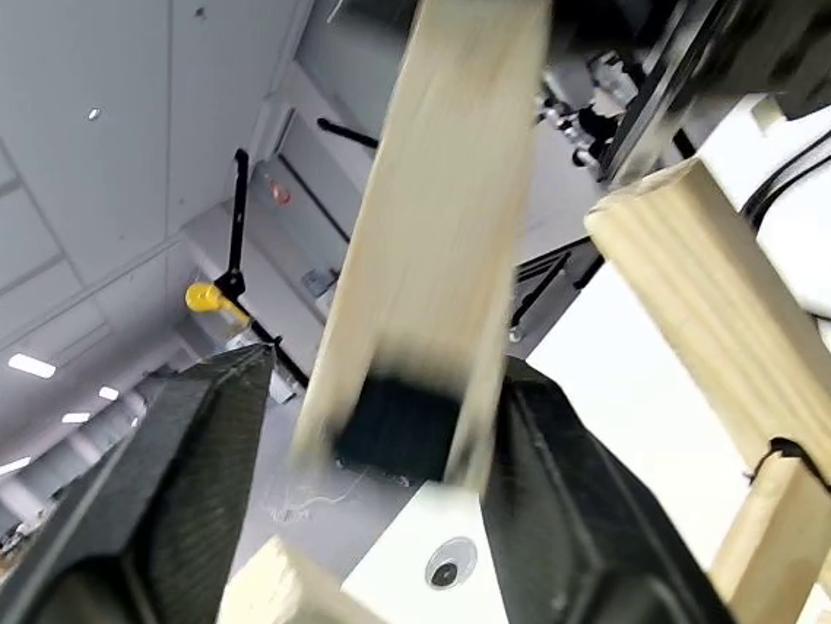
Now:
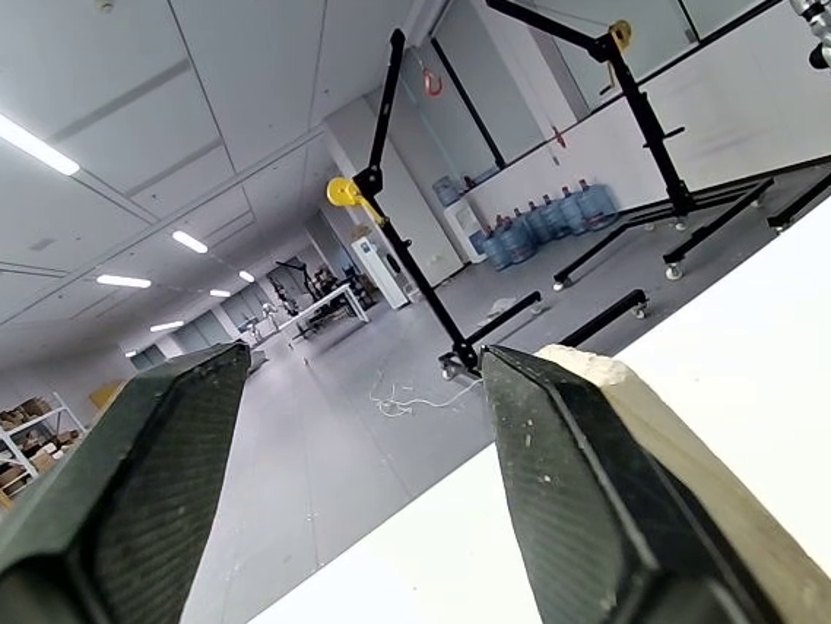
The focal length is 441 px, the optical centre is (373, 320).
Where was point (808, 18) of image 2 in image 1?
[563, 130]
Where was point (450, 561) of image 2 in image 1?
out of view
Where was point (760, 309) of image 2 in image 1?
[554, 376]
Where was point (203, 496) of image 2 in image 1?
on the gripper
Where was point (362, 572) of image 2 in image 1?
out of view
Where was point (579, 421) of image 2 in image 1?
on the gripper
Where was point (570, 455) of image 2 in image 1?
on the gripper
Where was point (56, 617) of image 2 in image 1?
on the gripper
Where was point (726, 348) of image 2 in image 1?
hidden
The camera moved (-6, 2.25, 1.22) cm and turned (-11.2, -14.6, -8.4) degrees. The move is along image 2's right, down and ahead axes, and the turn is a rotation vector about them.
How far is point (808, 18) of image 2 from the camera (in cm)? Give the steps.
Match in image 1: (563, 130)
Lens distortion: too large to triangulate
Depth by eye ≈ 140.9 cm
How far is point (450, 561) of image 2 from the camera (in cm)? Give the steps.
Match in image 1: out of view, so can't triangulate
Depth by eye ≈ 41.8 cm
